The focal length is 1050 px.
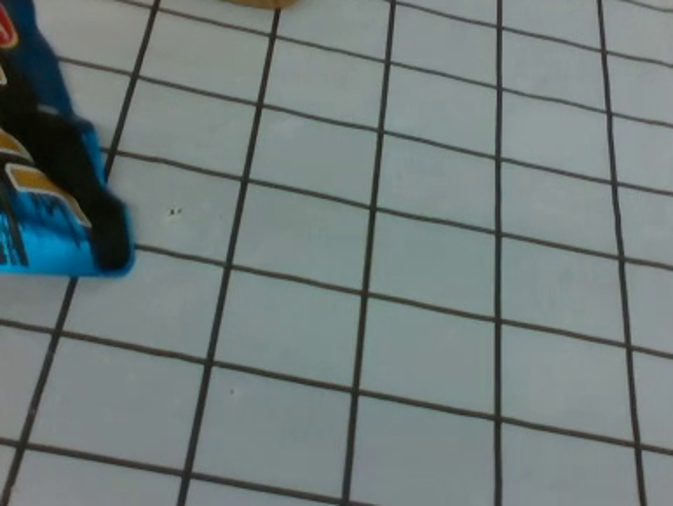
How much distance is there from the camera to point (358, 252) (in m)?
0.378

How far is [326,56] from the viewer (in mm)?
437

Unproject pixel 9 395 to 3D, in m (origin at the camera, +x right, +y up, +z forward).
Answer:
(-0.098, -0.043, 0.316)

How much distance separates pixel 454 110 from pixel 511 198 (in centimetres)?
4.7

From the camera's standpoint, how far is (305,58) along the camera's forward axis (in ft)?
1.422

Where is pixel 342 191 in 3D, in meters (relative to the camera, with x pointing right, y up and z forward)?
(0.002, 0.023, 0.394)

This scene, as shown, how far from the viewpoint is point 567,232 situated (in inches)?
15.98

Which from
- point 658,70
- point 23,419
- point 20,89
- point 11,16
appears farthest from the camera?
point 658,70

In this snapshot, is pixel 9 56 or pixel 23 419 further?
pixel 9 56

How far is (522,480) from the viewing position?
336mm

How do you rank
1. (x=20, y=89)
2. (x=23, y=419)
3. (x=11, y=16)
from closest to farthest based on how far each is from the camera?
(x=23, y=419), (x=20, y=89), (x=11, y=16)

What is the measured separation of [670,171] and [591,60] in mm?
66

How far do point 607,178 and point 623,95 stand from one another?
0.174 feet

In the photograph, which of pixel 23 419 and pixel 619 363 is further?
pixel 619 363

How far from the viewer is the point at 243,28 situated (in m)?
0.436

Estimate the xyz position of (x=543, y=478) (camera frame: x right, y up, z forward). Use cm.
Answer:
(6.6, -7.3, 33.8)

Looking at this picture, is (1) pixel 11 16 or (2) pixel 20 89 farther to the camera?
(1) pixel 11 16

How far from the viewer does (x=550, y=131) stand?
1.437 feet

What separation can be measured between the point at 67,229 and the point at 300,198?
0.292ft

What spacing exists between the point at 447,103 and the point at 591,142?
6.2 centimetres

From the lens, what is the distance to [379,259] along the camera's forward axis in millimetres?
378

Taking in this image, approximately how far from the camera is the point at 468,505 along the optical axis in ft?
1.070

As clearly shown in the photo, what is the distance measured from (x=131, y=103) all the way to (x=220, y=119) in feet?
0.109
